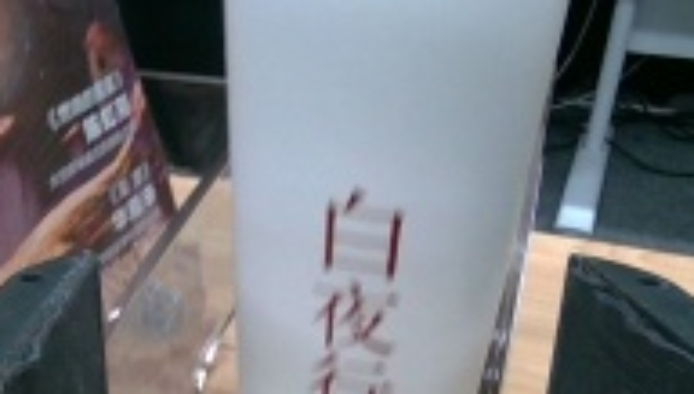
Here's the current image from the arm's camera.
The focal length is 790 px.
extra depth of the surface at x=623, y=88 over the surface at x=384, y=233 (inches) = 78.2
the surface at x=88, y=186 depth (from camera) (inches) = 9.8
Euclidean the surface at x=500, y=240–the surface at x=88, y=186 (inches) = 7.3
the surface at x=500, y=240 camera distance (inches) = 3.8
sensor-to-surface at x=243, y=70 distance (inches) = 3.7
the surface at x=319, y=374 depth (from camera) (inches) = 4.2
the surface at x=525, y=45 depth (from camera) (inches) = 3.5
